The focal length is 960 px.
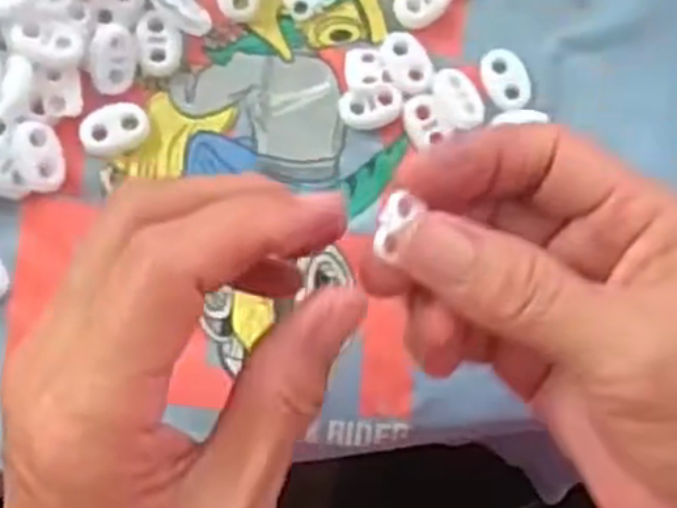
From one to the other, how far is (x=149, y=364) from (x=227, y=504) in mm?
40

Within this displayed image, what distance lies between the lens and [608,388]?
0.227 meters

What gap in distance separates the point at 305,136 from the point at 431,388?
0.317 feet

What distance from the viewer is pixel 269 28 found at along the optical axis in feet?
1.126

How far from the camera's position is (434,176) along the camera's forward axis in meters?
0.245

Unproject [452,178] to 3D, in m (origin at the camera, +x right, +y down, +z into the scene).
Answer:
(0.030, -0.019, 0.248)

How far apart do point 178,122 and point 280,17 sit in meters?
0.052

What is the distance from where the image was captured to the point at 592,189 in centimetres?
25.2

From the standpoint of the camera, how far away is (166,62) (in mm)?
335

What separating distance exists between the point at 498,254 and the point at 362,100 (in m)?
0.116

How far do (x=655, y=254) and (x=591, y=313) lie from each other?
3.2 centimetres

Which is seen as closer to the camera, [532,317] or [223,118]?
[532,317]

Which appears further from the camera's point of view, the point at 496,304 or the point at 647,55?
the point at 647,55

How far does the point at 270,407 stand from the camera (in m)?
0.229

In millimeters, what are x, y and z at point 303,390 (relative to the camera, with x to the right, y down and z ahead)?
(-8, 33, 231)

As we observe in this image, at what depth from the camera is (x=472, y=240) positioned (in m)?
0.238

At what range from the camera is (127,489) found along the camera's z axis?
8.42 inches

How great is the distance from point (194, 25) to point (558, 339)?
6.97 inches

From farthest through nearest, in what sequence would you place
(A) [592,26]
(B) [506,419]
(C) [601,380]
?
(A) [592,26]
(B) [506,419]
(C) [601,380]

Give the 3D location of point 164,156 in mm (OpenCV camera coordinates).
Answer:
(-58, -32, 333)

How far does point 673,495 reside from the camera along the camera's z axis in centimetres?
23.9

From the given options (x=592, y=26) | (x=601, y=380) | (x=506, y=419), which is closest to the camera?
(x=601, y=380)
